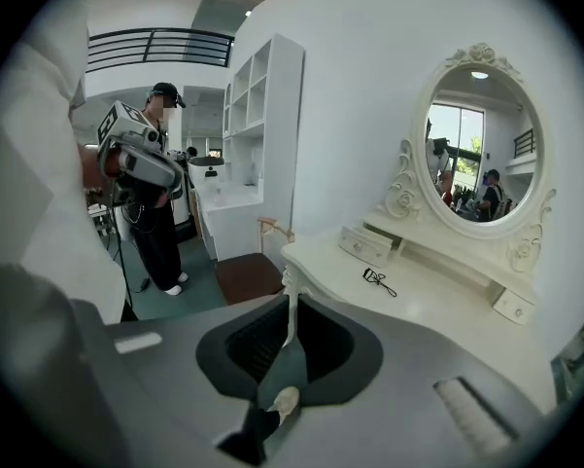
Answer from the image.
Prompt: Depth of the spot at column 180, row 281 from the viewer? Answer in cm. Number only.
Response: 122.5

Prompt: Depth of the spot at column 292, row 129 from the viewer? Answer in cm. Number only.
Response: 91.9

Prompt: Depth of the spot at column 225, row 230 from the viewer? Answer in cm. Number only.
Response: 91.6

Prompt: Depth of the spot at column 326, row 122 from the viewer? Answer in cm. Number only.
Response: 75.6

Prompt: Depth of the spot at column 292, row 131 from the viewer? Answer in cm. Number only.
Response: 92.5

